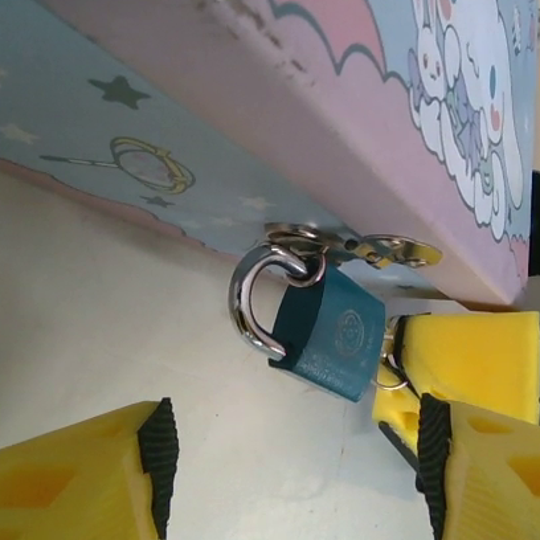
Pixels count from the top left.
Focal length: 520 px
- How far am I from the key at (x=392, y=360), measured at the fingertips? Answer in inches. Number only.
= 2.0
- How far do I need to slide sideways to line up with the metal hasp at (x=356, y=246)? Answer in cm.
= 1.2 to the right
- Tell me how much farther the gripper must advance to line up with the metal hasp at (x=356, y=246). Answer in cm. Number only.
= 2.3
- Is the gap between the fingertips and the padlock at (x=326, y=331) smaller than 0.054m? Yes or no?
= yes
